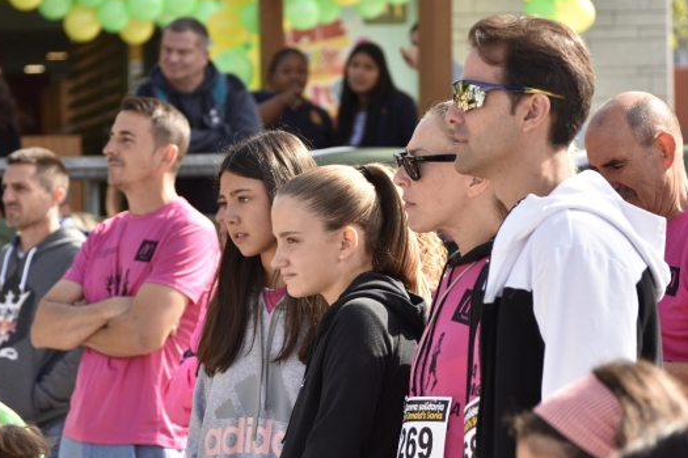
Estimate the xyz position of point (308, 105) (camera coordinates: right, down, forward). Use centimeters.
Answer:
(-24, -83, 1678)

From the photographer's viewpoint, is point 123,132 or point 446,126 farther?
point 123,132

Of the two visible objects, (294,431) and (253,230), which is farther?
(253,230)

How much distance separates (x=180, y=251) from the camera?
9969 millimetres

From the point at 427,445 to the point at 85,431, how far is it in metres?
4.43

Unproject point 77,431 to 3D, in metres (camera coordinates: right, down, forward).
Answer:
(-1.07, 0.81, 9.98)

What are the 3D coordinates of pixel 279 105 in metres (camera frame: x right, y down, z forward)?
(-0.42, -0.82, 16.46)

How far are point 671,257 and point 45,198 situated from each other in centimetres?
599

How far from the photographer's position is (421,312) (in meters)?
6.78

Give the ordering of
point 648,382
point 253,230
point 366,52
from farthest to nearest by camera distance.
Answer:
point 366,52 > point 253,230 > point 648,382

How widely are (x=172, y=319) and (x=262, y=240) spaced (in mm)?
1815

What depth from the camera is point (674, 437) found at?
3255 millimetres

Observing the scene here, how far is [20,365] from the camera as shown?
458 inches

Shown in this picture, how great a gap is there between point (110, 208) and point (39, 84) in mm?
16236

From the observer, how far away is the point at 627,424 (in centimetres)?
369

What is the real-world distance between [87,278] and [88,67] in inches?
716

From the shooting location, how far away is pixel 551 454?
3836mm

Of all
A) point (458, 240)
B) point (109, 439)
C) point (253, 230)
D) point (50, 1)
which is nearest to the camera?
point (458, 240)

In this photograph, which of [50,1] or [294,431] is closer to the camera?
[294,431]

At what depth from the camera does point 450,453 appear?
5.67 metres

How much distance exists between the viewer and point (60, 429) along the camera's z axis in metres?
11.6

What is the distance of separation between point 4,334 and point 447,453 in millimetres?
6397

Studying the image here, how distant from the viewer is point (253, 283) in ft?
26.4
